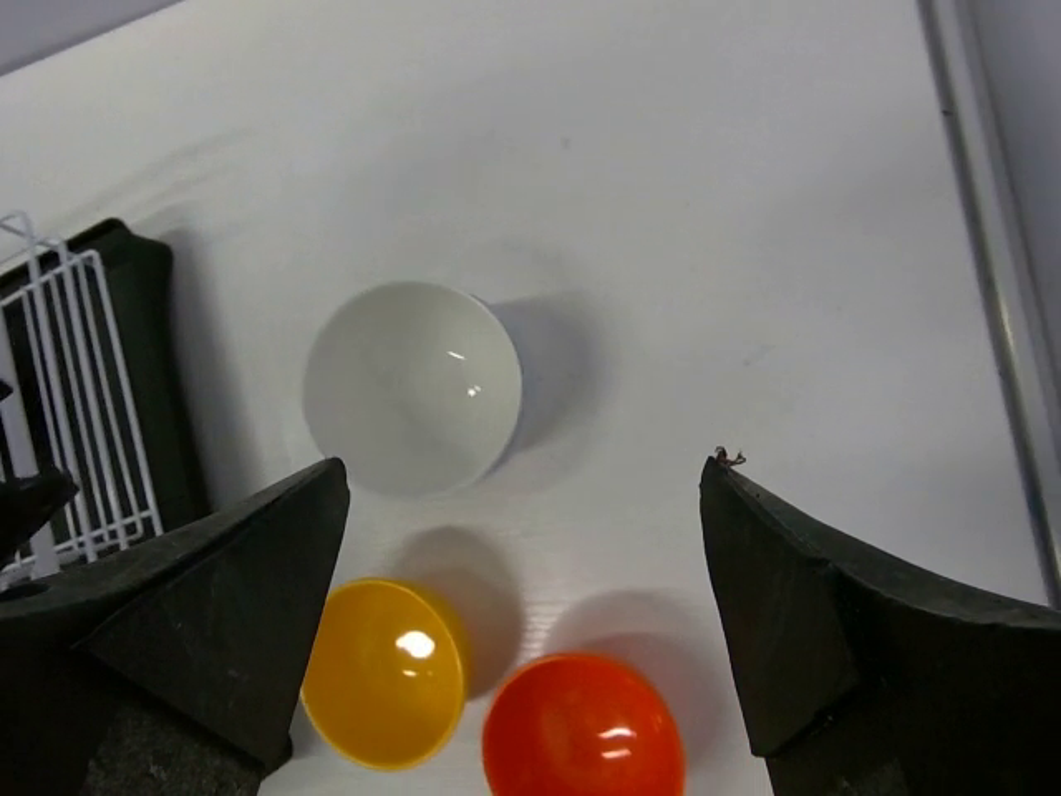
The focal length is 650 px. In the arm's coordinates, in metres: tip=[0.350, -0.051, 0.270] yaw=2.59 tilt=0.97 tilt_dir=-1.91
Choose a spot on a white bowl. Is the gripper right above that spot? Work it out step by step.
White bowl: at (415, 380)
Spot straight below the gripper: (662, 450)
Gap right in the image ≈ -0.162 m
Gap up in the image ≈ 0.045 m
Image right, in the arm's axes = (cos(yaw), sin(yaw)) = (cos(2.59), sin(2.59)) = (-0.852, 0.524)
Image up, in the arm's axes = (-sin(yaw), cos(yaw)) = (-0.524, -0.852)
Move = gap right × image right + gap up × image up = -0.162 × (-0.852, 0.524) + 0.045 × (-0.524, -0.852) = (0.114, -0.123) m
New position = tip + move = (0.350, -0.051) + (0.114, -0.123) = (0.464, -0.174) m
Length of the move = √(0.114² + (-0.123)²) = 0.168 m
Lined up (within 0.02 m)? 0.168 ≥ 0.02, so no
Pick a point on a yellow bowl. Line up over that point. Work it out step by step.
Yellow bowl: at (385, 687)
Spot straight below the gripper: (662, 450)
Gap right in the image ≈ -0.175 m
Gap up in the image ≈ -0.153 m
Image right, in the arm's axes = (cos(yaw), sin(yaw)) = (cos(2.59), sin(2.59)) = (-0.852, 0.524)
Image up, in the arm's axes = (-sin(yaw), cos(yaw)) = (-0.524, -0.852)
Move = gap right × image right + gap up × image up = -0.175 × (-0.852, 0.524) + (-0.153) × (-0.524, -0.852) = (0.229, 0.039) m
New position = tip + move = (0.350, -0.051) + (0.229, 0.039) = (0.579, -0.012) m
Length of the move = √(0.229² + 0.039²) = 0.232 m
Lined up to begin with (within 0.02 m)? 0.232 ≥ 0.02, so no
